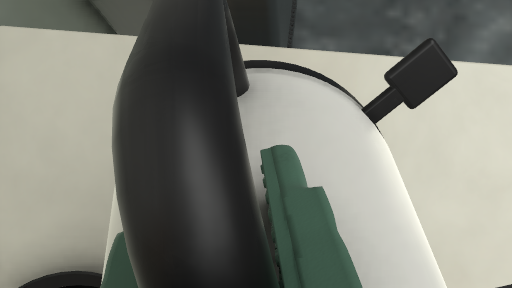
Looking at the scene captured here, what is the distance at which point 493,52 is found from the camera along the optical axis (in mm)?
1268

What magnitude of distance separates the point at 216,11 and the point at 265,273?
7.3cm

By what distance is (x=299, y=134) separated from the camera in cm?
19.0

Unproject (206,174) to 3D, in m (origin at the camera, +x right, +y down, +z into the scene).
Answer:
(-0.008, 0.005, 0.076)

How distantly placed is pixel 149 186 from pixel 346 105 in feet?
0.561

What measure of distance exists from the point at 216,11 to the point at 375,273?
0.276 feet

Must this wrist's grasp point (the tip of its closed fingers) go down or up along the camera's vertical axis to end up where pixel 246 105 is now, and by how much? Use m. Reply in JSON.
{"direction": "up", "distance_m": 0.030}

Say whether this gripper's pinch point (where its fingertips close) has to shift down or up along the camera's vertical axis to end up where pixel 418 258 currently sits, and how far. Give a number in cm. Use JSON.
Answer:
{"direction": "down", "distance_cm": 2.4}

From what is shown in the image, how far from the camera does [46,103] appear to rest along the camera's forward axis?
425mm

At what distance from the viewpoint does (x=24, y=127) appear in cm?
42.2

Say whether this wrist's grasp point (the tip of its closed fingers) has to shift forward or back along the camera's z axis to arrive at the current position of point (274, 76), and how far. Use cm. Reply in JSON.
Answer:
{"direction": "forward", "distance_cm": 8.1}

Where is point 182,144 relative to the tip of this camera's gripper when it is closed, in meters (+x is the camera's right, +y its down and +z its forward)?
(-0.003, -0.013, -0.076)

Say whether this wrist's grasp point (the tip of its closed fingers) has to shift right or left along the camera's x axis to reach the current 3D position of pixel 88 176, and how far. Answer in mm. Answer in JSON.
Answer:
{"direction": "left", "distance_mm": 133}

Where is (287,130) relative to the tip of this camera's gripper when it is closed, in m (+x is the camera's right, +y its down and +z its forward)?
(0.021, -0.019, 0.039)

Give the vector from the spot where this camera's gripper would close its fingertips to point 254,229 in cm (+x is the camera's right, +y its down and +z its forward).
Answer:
(0.9, 0.1, -7.2)

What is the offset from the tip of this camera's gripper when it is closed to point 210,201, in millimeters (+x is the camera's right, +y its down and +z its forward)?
(2, -4, -77)

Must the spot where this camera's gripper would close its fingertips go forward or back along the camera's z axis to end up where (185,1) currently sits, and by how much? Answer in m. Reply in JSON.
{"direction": "back", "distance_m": 0.033}

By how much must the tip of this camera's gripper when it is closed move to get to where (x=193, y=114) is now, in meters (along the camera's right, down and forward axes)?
(-0.001, -0.018, -0.073)

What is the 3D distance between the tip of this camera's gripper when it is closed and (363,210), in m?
0.046

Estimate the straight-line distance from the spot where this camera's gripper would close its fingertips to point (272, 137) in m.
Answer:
0.041
